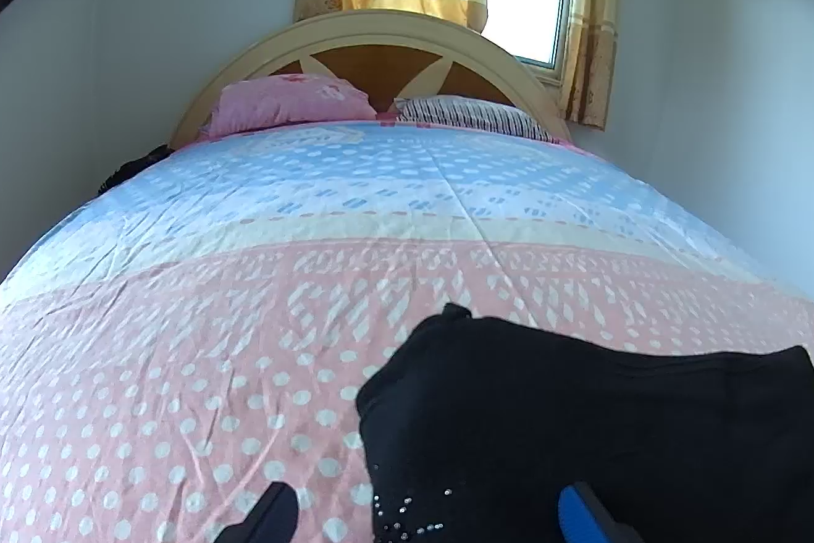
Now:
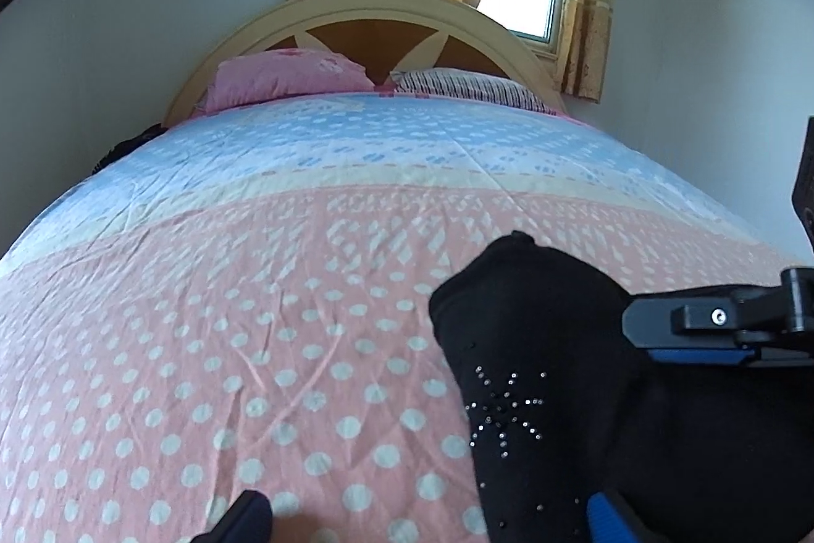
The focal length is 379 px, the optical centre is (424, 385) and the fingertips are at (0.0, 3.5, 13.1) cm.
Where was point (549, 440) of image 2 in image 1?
out of view
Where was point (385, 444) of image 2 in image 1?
out of view
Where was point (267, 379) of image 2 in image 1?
[207, 473]
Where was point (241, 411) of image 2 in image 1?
[181, 505]
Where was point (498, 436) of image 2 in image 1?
out of view
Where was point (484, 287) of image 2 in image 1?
[402, 385]
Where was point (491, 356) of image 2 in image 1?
[391, 475]
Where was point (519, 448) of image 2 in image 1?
out of view
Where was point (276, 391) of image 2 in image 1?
[213, 488]
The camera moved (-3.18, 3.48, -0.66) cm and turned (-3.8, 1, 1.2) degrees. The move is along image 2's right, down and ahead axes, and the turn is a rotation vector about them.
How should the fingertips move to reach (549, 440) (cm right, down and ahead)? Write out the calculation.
Same point in image 1: out of view, so can't triangulate
Depth ≈ 11.2 cm
Right of the camera ≈ 3.9 cm
Down from the camera ≈ 1.7 cm
From the fingertips = (right, down, depth) - fingertips = (3.9, 1.7, 11.2) - (0.0, 3.5, 13.1) = (3.9, -1.8, -1.9) cm
Is that point where the fingertips would close? no
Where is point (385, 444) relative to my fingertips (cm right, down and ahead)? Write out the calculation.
Same point in image 1: out of view, so can't triangulate
Depth ≈ 13.8 cm
Right of the camera = (x - centre x) × depth / focal length = (385 - 424) × 13.8 / 379 = -1.4 cm
Down from the camera = (y - centre y) × depth / focal length = (444 - 385) × 13.8 / 379 = 2.1 cm
From the fingertips = (right, down, depth) - fingertips = (-1.4, 2.1, 13.8) - (0.0, 3.5, 13.1) = (-1.4, -1.4, 0.7) cm
Is that point where the fingertips would close? maybe
